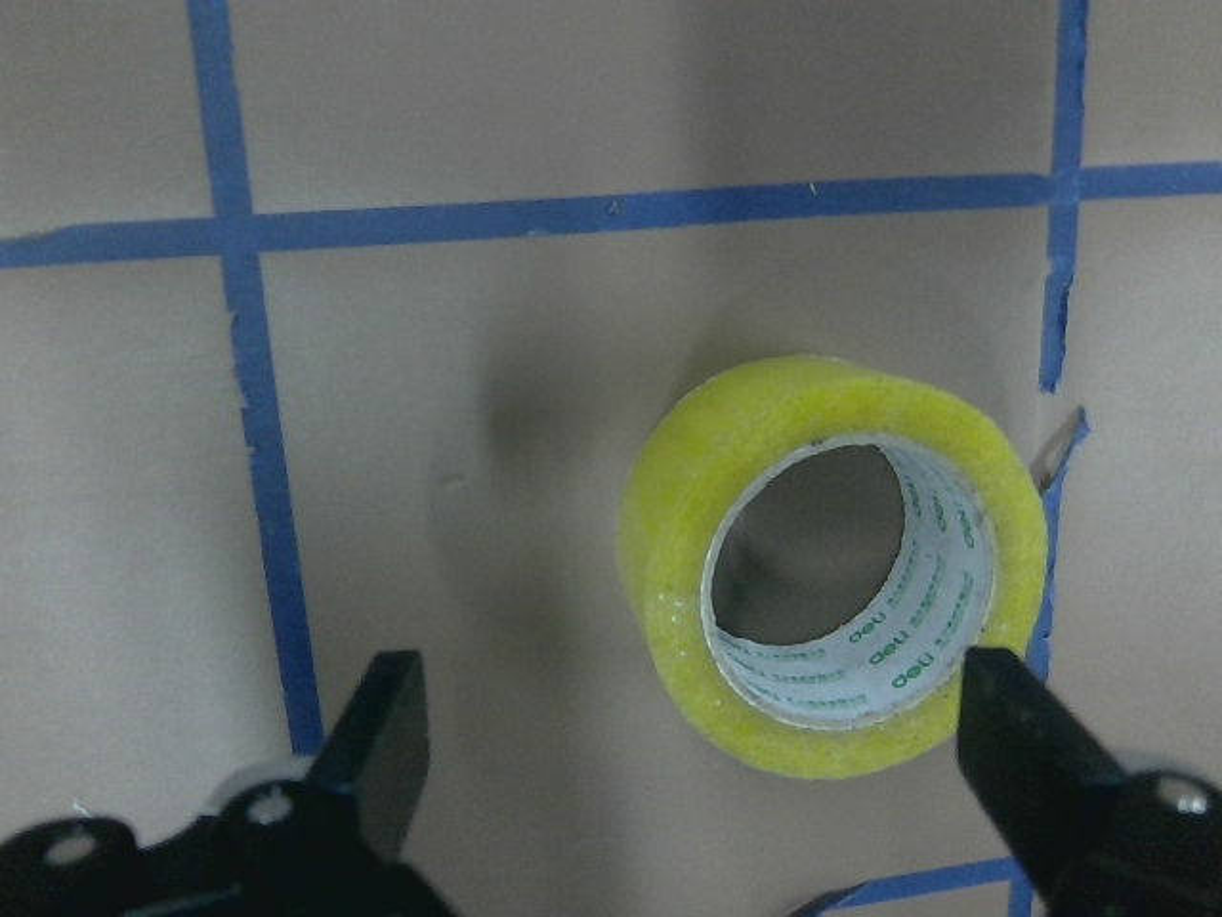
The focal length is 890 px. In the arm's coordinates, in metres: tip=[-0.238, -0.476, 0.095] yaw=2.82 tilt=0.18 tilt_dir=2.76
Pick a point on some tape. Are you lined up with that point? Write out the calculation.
Tape: pixel (850, 702)
Going straight down, the gripper lands at: (617, 525)
Offset right in the picture ≈ 0.065 m
Offset up in the picture ≈ -0.051 m
Picture right, in the arm's axes = (cos(yaw), sin(yaw)) = (cos(2.82), sin(2.82)) = (-0.949, 0.316)
Picture up, in the arm's axes = (-sin(yaw), cos(yaw)) = (-0.316, -0.949)
Move = offset right · picture right + offset up · picture up = 0.065 · (-0.949, 0.316) + (-0.051) · (-0.316, -0.949) = (-0.046, 0.069) m
Target = tip + move = (-0.238, -0.476) + (-0.046, 0.069) = (-0.284, -0.407) m
Length of the move = √((-0.046)² + 0.069²) = 0.083 m
Lined up (within 0.02 m)? 0.083 ≥ 0.02, so no
